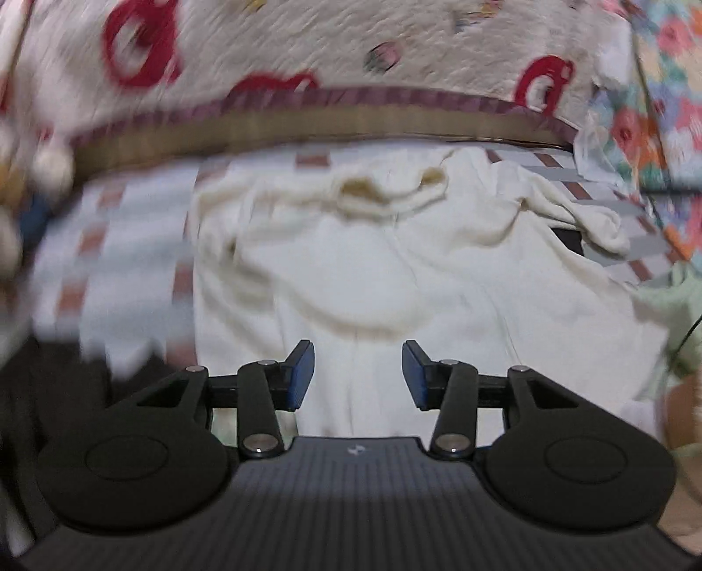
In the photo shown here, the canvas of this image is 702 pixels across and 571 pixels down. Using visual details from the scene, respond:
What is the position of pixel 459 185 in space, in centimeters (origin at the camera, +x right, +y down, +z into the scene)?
(18.1, -15.2, 53.9)

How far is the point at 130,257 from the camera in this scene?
17.34 inches

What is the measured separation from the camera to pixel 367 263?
42.3cm

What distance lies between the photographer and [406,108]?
669 mm

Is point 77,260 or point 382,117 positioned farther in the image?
point 382,117

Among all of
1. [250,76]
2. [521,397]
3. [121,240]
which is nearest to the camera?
[521,397]

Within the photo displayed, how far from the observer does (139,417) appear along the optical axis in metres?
0.060

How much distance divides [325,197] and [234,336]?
0.786 feet

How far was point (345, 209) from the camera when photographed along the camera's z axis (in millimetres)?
476

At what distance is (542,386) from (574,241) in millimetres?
535

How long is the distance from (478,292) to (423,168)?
10.20 inches

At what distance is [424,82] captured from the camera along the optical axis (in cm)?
62.7

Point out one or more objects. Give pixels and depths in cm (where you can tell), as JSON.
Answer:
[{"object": "cream fleece garment", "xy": [386, 272], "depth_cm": 41.6}, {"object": "pale green cloth", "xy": [676, 299]}]

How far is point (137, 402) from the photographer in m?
0.070

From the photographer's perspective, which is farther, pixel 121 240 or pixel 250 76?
pixel 250 76

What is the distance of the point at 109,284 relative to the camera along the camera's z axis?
1.326ft

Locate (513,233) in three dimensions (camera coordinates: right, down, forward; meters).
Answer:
(0.249, -0.064, 0.478)

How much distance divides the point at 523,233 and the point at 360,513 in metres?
0.522
